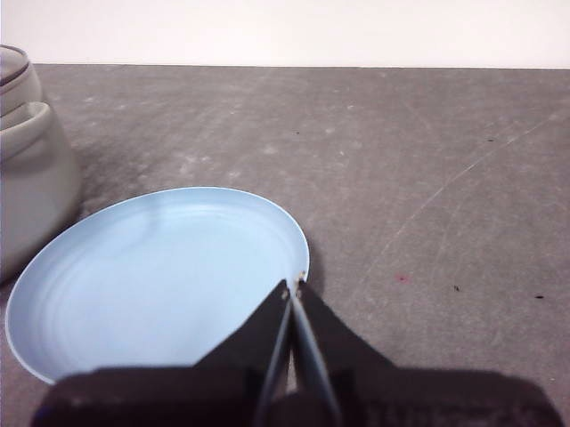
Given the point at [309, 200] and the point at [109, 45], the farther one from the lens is the point at [109, 45].
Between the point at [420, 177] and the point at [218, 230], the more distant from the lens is the point at [420, 177].
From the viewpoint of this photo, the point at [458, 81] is 25 in away.
